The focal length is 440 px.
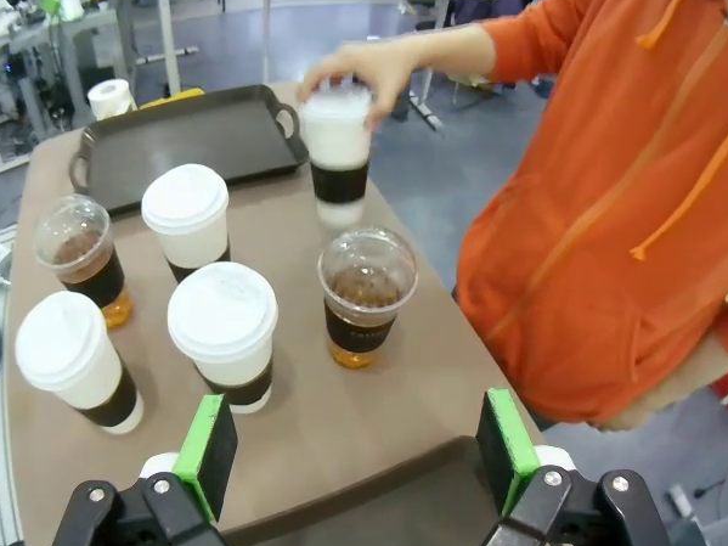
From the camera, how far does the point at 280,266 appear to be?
1.885 ft

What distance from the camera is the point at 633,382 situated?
1.498 ft

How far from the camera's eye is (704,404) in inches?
58.75

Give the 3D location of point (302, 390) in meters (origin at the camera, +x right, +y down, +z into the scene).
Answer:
(-0.068, 0.129, 0.469)

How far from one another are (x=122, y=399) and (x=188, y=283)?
0.144 metres

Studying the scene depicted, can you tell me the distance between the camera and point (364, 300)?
37.2cm

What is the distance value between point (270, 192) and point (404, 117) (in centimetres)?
196.4

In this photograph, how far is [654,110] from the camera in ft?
1.092

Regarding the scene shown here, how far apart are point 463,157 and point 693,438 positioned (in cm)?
180.4

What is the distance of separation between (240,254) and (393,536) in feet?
1.307

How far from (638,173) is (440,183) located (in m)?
1.787

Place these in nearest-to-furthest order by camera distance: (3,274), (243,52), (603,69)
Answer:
(603,69)
(3,274)
(243,52)

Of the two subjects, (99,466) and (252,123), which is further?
(252,123)

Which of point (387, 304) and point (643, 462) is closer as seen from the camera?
point (387, 304)

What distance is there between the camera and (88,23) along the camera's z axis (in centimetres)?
155.7

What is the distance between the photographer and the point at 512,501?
3.79 inches

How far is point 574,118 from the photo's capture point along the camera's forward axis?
1.409 ft

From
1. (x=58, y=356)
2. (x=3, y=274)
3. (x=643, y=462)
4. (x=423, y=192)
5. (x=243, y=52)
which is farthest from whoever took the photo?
(x=243, y=52)

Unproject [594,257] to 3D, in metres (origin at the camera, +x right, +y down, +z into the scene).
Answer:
(0.250, -0.018, 0.433)

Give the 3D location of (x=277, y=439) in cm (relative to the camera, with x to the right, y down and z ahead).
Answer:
(-9.0, 17.3, 43.0)

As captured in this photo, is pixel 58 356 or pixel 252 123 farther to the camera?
pixel 252 123

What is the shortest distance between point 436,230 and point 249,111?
4.028 ft

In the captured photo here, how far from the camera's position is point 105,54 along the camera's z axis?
2.147 metres
